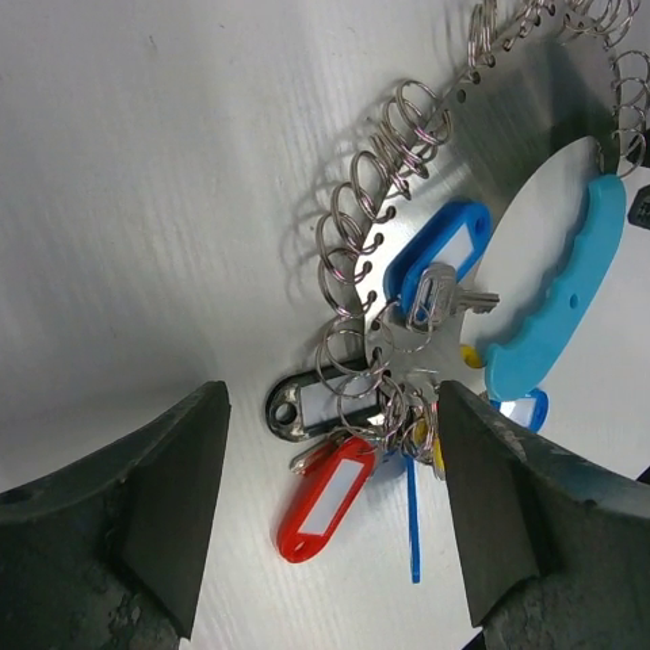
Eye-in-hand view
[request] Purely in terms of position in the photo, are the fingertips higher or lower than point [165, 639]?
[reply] Higher
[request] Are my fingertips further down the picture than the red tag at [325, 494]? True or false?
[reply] False
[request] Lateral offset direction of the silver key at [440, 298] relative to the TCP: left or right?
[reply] Right
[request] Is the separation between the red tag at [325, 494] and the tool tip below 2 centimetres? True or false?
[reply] False
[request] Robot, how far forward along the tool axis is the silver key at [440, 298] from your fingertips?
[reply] 0.042 metres
